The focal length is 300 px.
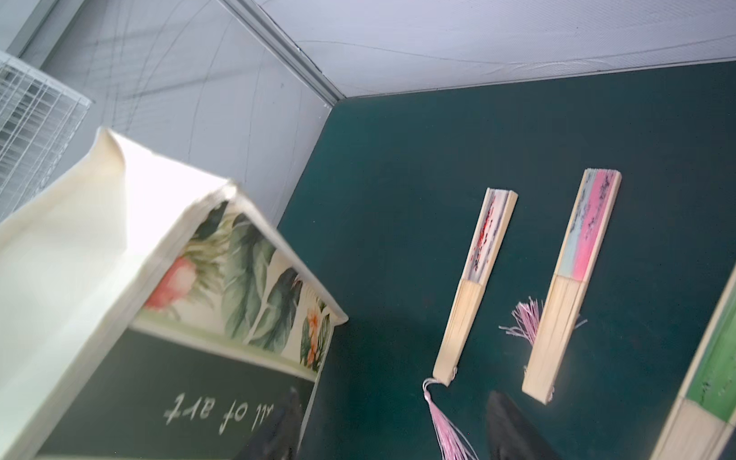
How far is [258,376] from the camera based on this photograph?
0.279 meters

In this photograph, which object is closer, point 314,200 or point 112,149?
point 112,149

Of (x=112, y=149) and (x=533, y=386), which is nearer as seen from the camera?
(x=112, y=149)

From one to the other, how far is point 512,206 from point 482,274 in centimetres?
8.2

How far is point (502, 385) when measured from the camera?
0.926 ft

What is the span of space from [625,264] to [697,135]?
0.130 m

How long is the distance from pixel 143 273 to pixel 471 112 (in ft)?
1.414

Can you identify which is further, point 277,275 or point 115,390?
point 277,275

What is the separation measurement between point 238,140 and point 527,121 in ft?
1.687

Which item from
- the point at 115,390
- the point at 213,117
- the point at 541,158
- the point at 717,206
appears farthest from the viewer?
the point at 213,117

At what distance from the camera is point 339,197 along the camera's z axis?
563mm

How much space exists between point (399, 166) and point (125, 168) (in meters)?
0.366

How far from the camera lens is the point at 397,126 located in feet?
1.783

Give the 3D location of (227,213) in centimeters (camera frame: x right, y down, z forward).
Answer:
(-10.1, -1.1, 22.6)

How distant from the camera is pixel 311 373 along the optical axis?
355mm

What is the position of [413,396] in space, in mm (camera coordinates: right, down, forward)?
(52, 173, 330)

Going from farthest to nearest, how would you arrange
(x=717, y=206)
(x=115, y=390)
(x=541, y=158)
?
(x=541, y=158)
(x=717, y=206)
(x=115, y=390)

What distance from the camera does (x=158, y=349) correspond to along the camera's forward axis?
0.200 m

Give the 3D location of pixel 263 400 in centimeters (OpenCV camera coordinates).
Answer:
(-9.8, 15.0, 28.6)

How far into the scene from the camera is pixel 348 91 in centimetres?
70.3

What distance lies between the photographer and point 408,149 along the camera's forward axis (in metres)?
0.500

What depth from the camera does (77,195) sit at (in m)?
0.191

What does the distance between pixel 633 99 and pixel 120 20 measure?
0.693 metres
